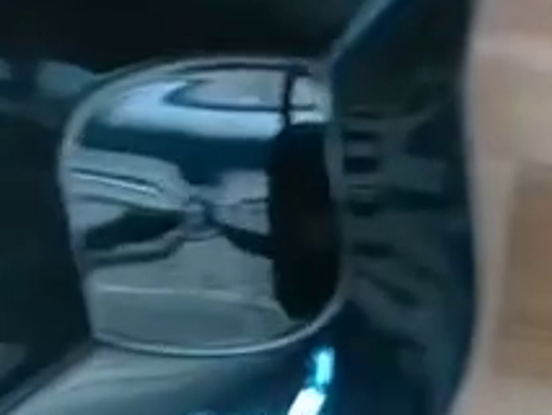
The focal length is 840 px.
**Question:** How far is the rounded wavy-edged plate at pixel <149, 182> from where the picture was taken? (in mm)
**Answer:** 125

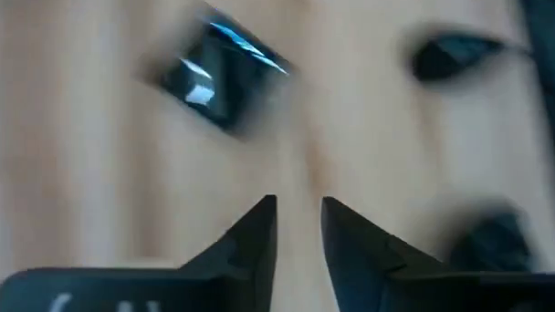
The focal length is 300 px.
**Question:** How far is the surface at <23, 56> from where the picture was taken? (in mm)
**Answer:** 162

